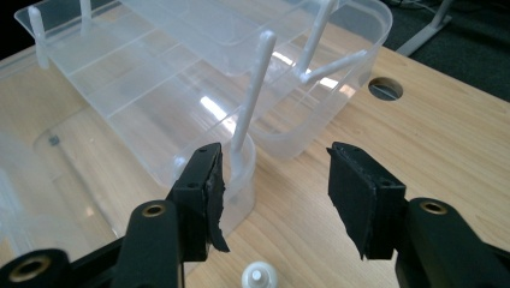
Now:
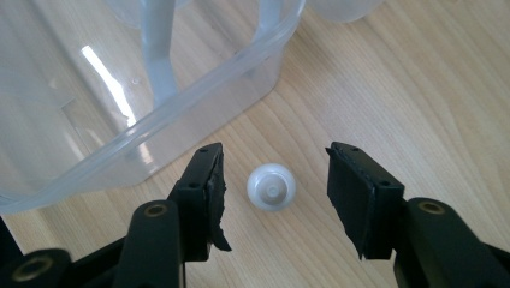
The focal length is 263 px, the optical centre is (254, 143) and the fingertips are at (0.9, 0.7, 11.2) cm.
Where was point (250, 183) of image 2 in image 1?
[243, 277]
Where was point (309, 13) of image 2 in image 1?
[268, 155]
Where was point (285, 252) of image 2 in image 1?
out of view
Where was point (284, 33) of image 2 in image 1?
[248, 172]
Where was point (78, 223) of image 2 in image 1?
out of view
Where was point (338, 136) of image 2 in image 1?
[307, 235]
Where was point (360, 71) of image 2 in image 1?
[310, 186]
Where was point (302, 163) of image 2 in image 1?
[284, 263]
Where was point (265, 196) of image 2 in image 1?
[251, 280]
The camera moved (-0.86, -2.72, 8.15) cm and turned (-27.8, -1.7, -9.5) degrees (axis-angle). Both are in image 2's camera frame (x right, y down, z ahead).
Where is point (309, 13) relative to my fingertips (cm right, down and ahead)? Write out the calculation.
Same point in image 1: (268, 155)
Lens distortion: small
Corrected for the turn = (268, 155) rotated by (27.8, 1.7, 9.5) degrees = (287, 23)
Shift in x = 287 - 309 = -22 px
Pixels from centre = 287 - 254 = 33 px
Depth = (focal length * move right - pixels from centre * move ahead) / shift = (263 * (-0.86) - 33 * 8.15) / (-22) = (-226.18 - 268.95) / (-22) = -495.13 / (-22) = 22.5 cm
Right of the camera ~ 4.8 cm
Down from the camera ~ -11.3 cm
Offset = (right, down, depth) - fingertips = (4.8, -11.3, 22.5) - (0.9, 0.7, 11.2) = (3.9, -12.0, 11.3) cm
Would the fingertips close on that exact spot? no
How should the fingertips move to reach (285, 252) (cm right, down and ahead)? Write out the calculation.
Same point in image 1: out of view, so can't triangulate
Depth ~ 20.5 cm
Right of the camera = (x - centre x) * depth / focal length = (285 - 254) * 20.5 / 263 = 2.4 cm
Down from the camera = (y - centre y) * depth / focal length = (252 - 143) * 20.5 / 263 = 8.5 cm
Offset = (right, down, depth) - fingertips = (2.4, 8.5, 20.5) - (0.9, 0.7, 11.2) = (1.5, 7.8, 9.3) cm
Would the fingertips close on that exact spot? no
